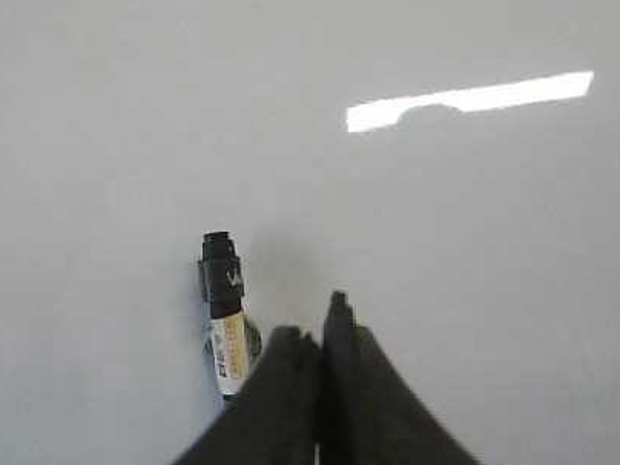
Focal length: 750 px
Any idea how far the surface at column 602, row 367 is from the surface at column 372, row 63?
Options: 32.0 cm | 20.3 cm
20.3 cm
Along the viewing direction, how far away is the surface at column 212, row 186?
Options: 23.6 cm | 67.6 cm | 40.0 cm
40.0 cm
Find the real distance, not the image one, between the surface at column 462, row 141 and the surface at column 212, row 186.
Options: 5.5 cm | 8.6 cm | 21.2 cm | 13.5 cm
13.5 cm
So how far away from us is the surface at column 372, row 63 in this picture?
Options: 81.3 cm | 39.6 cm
39.6 cm
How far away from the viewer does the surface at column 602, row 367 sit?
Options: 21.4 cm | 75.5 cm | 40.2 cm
40.2 cm
